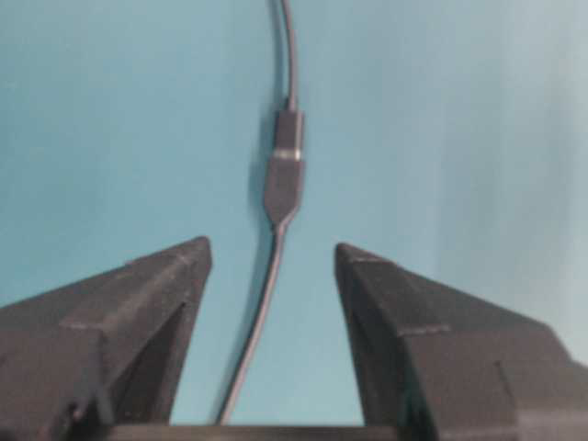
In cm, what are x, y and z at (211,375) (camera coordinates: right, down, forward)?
(-3.6, 7.8, 28.9)

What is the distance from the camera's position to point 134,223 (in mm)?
286

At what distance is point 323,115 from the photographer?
0.29 m

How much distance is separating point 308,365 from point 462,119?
0.15 metres

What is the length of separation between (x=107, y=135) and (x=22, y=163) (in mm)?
42

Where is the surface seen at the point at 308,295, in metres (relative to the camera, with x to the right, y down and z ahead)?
(0.012, 0.039, 0.293)

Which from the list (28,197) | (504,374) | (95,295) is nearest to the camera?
(504,374)

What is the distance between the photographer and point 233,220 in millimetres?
290

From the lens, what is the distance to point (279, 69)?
292mm

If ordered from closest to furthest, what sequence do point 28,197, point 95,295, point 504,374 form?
point 504,374 → point 95,295 → point 28,197

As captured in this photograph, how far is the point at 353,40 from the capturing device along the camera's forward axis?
29.5 cm

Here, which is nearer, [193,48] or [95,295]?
[95,295]

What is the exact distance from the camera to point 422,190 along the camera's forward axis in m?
0.30

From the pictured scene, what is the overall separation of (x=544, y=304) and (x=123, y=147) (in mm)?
228

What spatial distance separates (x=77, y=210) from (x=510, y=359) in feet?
0.81

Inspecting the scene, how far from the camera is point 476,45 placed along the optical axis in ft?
0.99

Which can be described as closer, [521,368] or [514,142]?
[521,368]

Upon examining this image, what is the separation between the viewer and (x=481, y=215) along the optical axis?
300 millimetres

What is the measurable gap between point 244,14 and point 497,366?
9.86 inches

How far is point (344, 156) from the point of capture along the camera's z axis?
295mm

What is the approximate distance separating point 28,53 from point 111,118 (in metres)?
0.05

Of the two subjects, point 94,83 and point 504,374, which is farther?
point 94,83

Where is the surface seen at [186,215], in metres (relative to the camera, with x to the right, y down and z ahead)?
(-0.048, -0.001, 0.288)
